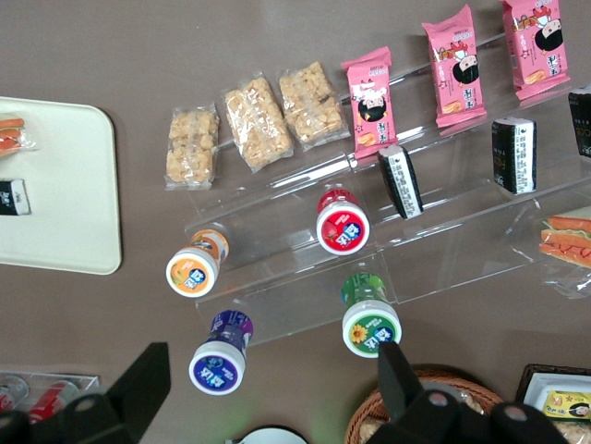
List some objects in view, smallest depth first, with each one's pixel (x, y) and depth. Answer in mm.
1. packaged sandwich: [567, 236]; 350 mm
2. small black box: [513, 140]; 356 mm
3. small black box: [396, 166]; 370 mm
4. pink snack package: [533, 28]; 395 mm
5. pink snack package: [452, 43]; 402 mm
6. pink snack package: [367, 76]; 418 mm
7. packaged sandwich: [312, 109]; 451 mm
8. packaged sandwich: [261, 136]; 466 mm
9. packaged sandwich: [193, 133]; 476 mm
10. packaged sandwich: [14, 137]; 518 mm
11. small black box: [13, 197]; 527 mm
12. clear acrylic display stand: [261, 188]; 530 mm
13. white tray: [72, 224]; 563 mm
14. brown wicker basket: [373, 406]; 602 mm
15. clear acrylic display stand: [38, 383]; 656 mm

